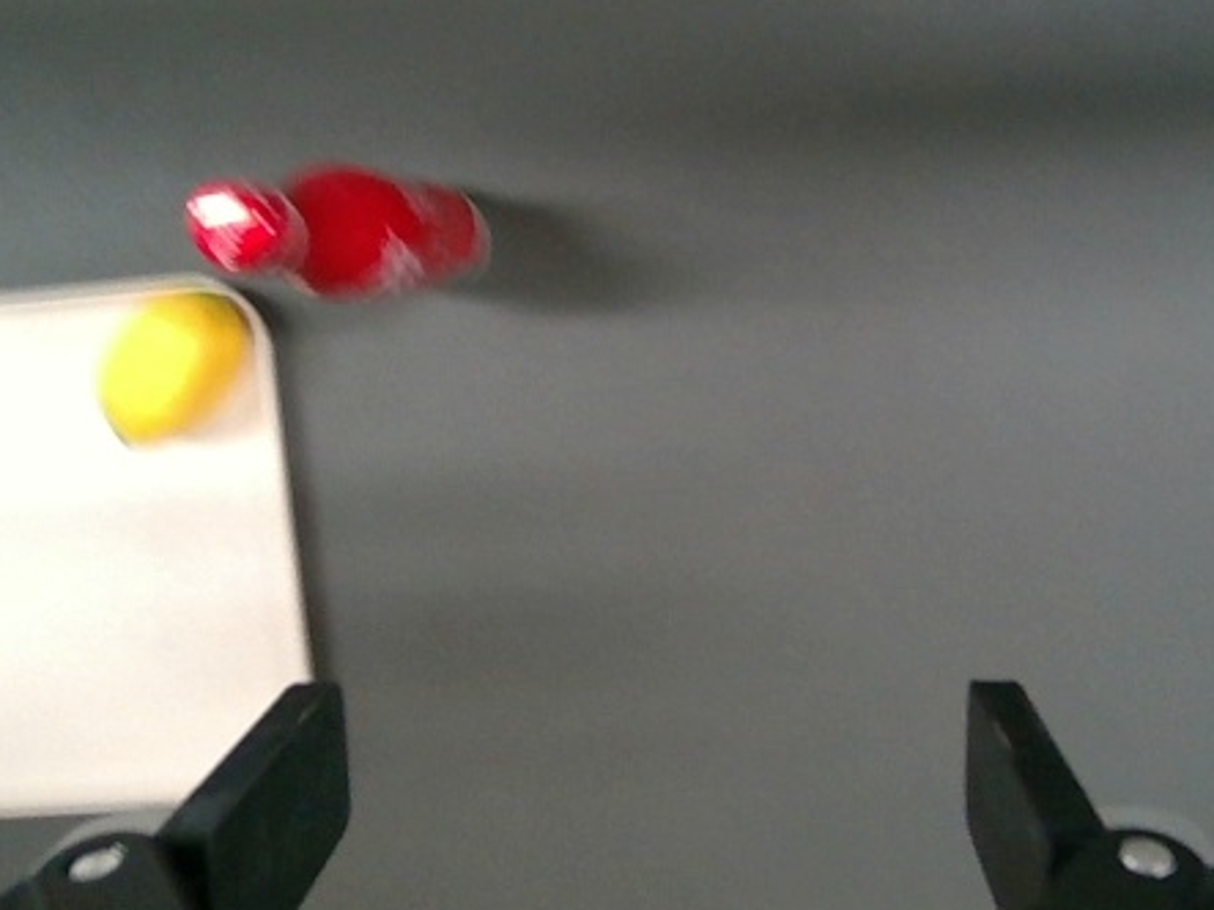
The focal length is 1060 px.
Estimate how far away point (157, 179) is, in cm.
52.5
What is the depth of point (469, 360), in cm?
52.1
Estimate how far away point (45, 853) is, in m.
0.555
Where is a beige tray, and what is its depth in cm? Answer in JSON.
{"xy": [61, 612], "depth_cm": 54.5}
